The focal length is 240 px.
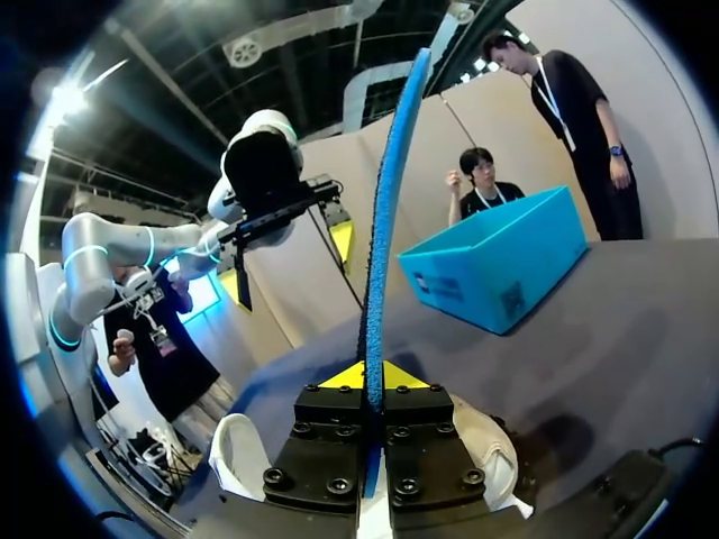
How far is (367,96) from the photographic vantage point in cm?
453.6

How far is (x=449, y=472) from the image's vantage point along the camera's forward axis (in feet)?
0.146

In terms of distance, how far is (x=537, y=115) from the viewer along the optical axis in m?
1.293

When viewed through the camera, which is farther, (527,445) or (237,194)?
(237,194)

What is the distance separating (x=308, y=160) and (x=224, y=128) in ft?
13.049

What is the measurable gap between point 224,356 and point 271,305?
0.676m

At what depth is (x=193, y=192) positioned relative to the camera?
454.6 centimetres

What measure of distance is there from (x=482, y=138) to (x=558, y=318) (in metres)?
1.867

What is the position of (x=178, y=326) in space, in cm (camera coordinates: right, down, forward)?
(-84.9, 21.5, 73.7)

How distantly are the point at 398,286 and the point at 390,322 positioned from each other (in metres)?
1.122

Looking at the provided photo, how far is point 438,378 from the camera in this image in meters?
0.301

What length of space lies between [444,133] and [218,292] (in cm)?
230.6

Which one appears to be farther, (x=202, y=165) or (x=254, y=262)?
(x=202, y=165)

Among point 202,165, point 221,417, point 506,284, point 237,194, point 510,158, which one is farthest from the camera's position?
point 202,165

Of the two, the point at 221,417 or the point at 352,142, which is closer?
the point at 221,417

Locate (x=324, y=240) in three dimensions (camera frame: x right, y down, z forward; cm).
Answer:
(-34.9, -24.0, 156.7)

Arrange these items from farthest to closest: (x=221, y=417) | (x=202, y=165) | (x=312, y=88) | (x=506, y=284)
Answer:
1. (x=202, y=165)
2. (x=312, y=88)
3. (x=221, y=417)
4. (x=506, y=284)

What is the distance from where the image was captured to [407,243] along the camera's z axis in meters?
1.781

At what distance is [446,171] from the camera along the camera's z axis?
1.682m

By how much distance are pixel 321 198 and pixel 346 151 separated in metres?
1.715

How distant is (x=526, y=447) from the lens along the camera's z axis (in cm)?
13.1

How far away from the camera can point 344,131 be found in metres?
5.105

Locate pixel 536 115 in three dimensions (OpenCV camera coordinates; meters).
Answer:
(1.361, -1.365, 1.299)
